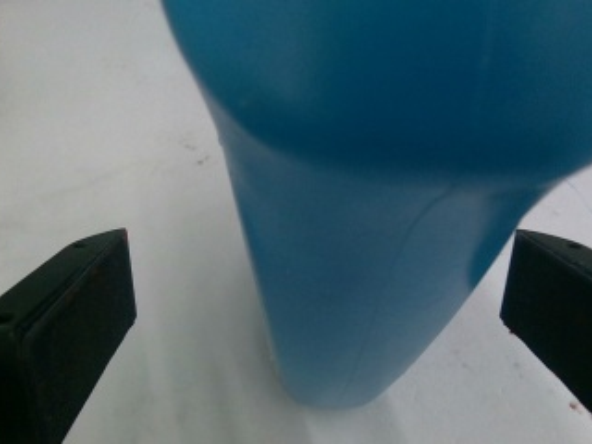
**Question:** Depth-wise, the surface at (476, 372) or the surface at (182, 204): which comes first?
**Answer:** The surface at (476, 372) is closer to the camera.

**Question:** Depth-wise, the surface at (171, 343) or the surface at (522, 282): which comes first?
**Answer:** The surface at (522, 282) is closer to the camera.

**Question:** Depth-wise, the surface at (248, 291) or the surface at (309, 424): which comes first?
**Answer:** The surface at (309, 424) is closer to the camera.

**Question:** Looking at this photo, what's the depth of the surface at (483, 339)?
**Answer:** Roughly 17.5 cm.

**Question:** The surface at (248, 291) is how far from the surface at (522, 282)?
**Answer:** About 12.2 cm apart.

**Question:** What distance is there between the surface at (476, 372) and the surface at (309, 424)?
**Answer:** Somewhere around 7.2 cm.

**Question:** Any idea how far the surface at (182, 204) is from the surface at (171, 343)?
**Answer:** Looks like 7.2 cm.

